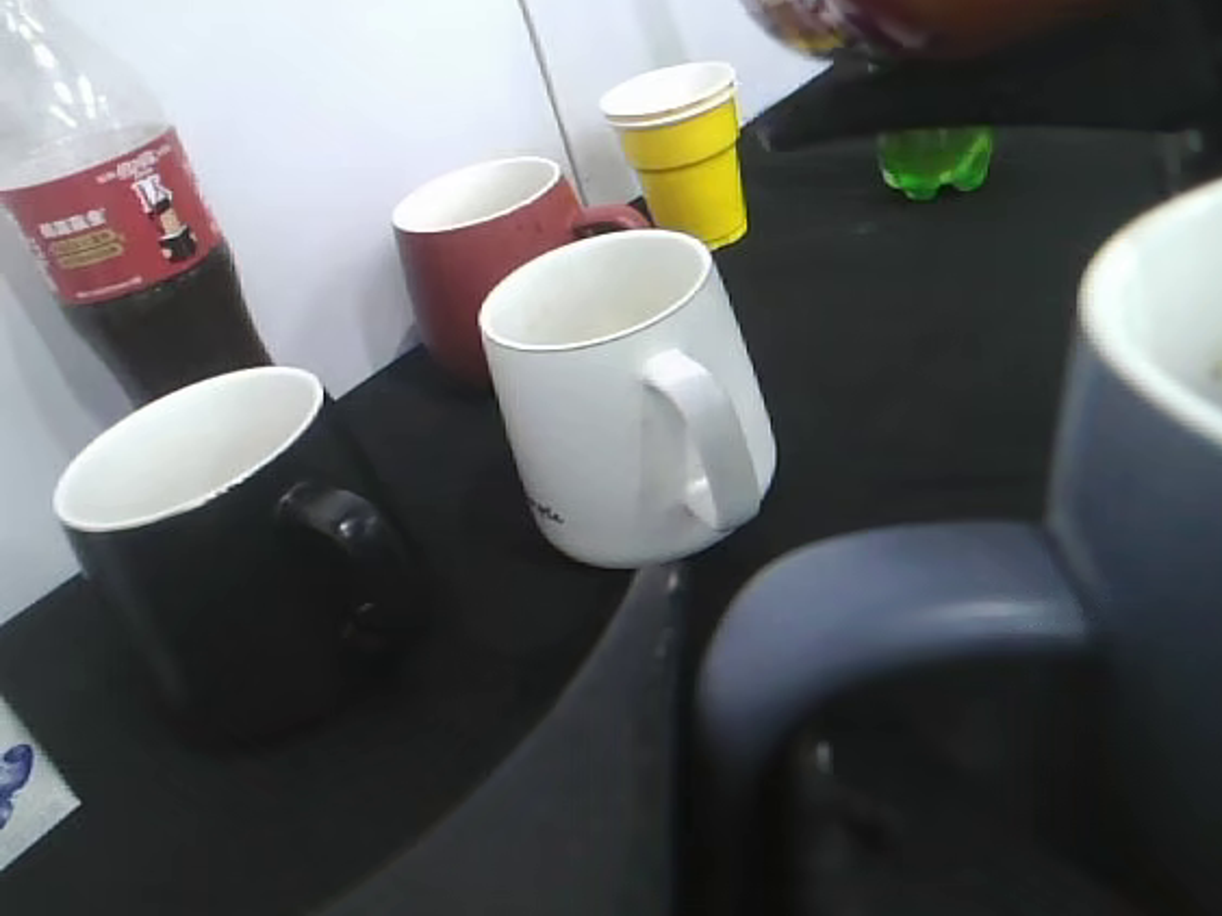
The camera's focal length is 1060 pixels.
**Question:** Before I do anything, I need to know how wide the white mug at (619, 396) is. Give it in cm. Use a full sentence.
**Answer:** To grasp the white mug at (619, 396), the gripper must open about 8.7cm.

**Question:** Next, the distance between the black mug at (207, 537) and the red mug at (489, 255). Give it in cm. Use a full sentence.
**Answer:** The actual distance between the black mug at (207, 537) and the red mug at (489, 255) is close to 18.7cm.

